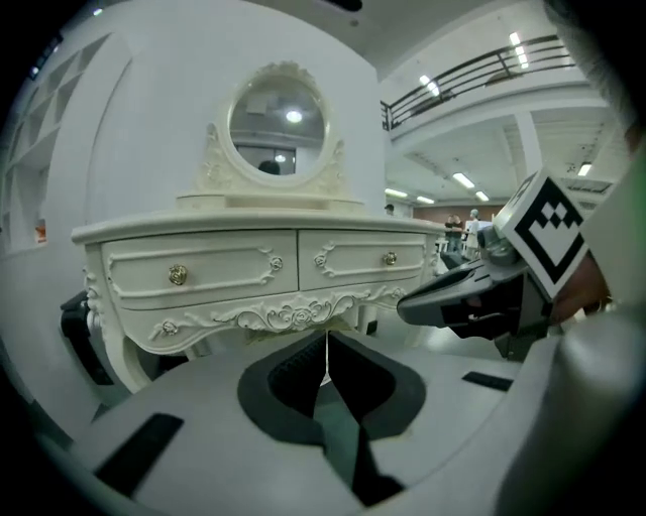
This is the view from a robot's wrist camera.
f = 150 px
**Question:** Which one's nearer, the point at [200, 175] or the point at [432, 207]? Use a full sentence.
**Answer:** When the point at [200, 175] and the point at [432, 207] are compared by distance to the camera, the closer is the point at [200, 175].

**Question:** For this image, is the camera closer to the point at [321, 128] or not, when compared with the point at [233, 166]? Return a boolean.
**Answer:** False

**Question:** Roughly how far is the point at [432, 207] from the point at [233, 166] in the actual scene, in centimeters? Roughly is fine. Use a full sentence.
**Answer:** The estimated distance from the point at [233, 166] to the point at [432, 207] is 575 cm.

